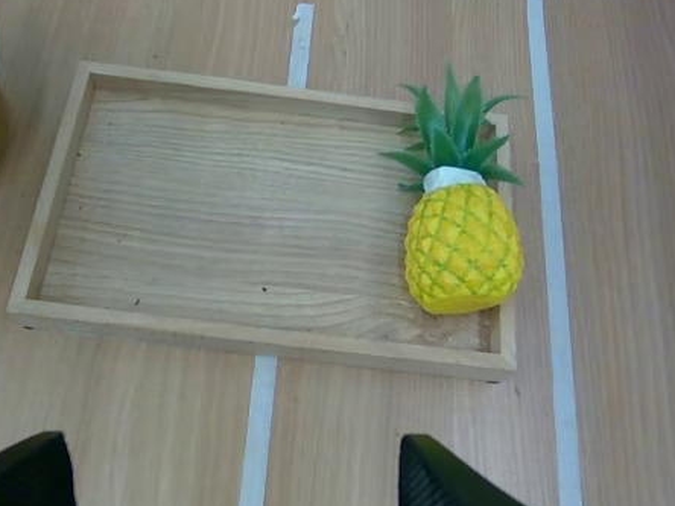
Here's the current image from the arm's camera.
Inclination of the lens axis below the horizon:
65 deg
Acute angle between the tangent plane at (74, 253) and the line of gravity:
89 deg
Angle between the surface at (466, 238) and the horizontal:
14 deg
